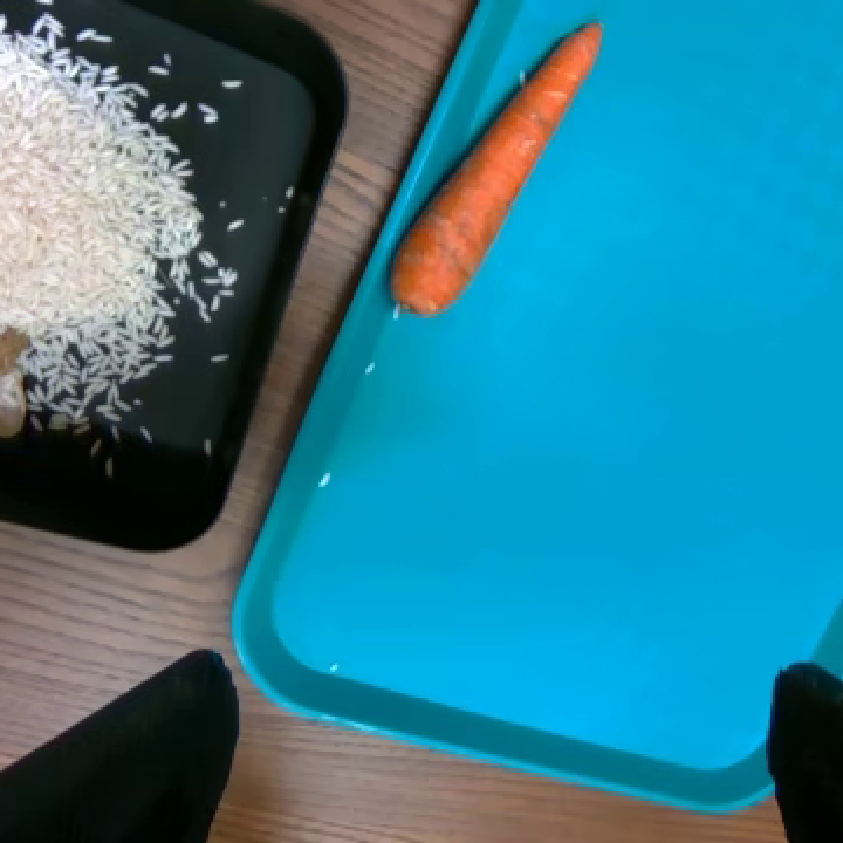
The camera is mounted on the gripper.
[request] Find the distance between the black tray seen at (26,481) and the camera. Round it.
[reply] 28cm
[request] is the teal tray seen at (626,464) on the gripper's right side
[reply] yes
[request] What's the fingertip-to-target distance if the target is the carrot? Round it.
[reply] 21cm
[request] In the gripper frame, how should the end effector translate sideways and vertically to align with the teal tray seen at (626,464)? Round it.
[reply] right: 5cm and down: 10cm
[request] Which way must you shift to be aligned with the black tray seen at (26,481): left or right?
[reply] left
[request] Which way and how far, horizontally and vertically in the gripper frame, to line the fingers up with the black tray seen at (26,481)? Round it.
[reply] left: 18cm and down: 7cm
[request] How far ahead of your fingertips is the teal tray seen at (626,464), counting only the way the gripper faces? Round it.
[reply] 23cm
